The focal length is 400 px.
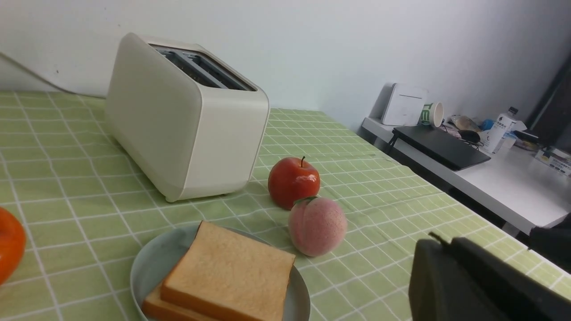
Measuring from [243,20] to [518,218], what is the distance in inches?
32.56

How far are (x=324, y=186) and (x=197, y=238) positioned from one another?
358mm

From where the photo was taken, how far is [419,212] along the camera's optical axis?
0.790 m

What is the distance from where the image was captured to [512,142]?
171.5cm

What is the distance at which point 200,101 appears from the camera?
1.495 feet

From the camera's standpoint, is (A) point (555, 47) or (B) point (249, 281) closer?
(B) point (249, 281)

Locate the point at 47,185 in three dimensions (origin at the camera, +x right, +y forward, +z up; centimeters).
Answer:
(-27.8, 47.0, -2.3)

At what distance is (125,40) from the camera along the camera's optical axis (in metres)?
0.558

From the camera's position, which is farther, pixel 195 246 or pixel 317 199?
pixel 317 199

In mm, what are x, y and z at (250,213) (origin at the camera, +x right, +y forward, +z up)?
(-53, 570, -68)

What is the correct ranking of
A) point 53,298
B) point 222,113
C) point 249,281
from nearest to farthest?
point 53,298
point 249,281
point 222,113

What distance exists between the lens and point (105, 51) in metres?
0.724

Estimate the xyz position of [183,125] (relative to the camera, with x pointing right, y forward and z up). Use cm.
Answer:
(-12.1, 47.1, 4.6)

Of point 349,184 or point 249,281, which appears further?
point 349,184

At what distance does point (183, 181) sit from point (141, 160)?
8.8cm

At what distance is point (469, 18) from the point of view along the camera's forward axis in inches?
56.59

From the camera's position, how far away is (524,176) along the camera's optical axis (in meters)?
1.439

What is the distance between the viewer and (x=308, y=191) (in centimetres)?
59.3

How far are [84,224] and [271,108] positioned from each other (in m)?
0.696

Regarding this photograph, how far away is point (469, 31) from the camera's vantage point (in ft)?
4.879

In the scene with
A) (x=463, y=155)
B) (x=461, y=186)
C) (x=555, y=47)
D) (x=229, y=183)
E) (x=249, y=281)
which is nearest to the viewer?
(x=249, y=281)

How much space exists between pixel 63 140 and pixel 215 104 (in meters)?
0.253

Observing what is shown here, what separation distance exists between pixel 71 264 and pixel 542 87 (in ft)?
8.665
